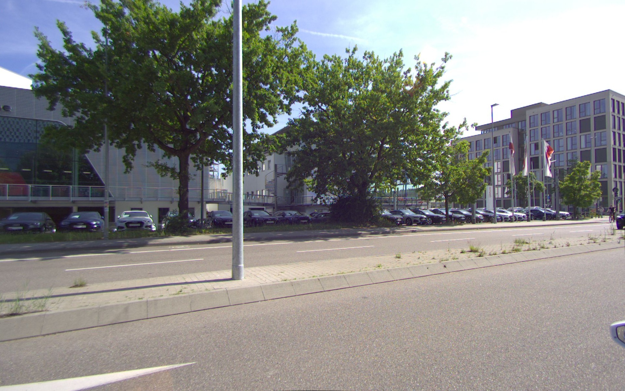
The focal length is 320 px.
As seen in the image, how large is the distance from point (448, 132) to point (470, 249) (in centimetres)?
1507

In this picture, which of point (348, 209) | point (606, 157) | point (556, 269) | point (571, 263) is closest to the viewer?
point (556, 269)

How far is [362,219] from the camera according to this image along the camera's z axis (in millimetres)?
22829

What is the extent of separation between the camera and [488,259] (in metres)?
7.36

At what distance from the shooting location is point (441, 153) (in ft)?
82.5

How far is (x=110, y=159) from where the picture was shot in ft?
102

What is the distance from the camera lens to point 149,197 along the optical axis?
31168 millimetres

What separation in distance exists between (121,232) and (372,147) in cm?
1686

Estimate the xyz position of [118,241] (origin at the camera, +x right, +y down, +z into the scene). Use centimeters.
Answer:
(-774, 164, 1260)

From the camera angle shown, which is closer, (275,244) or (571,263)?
(571,263)

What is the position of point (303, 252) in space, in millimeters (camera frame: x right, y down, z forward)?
(-318, 1507, 9314)

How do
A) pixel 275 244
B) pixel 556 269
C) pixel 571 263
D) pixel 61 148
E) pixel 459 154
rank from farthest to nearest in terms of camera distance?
pixel 459 154
pixel 61 148
pixel 275 244
pixel 571 263
pixel 556 269

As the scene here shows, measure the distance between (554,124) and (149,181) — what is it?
3580 inches

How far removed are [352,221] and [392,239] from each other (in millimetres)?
9049

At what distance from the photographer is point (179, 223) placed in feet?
54.9

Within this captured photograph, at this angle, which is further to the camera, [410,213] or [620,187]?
[620,187]

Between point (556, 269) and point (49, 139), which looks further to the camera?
point (49, 139)

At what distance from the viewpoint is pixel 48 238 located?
1331cm

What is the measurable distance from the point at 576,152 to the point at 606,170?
7151mm

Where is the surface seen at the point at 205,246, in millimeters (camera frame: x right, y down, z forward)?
(-4027, 1705, 11824)

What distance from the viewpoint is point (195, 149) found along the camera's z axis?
720 inches

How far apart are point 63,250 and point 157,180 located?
78.1 feet

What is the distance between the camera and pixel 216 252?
9779mm
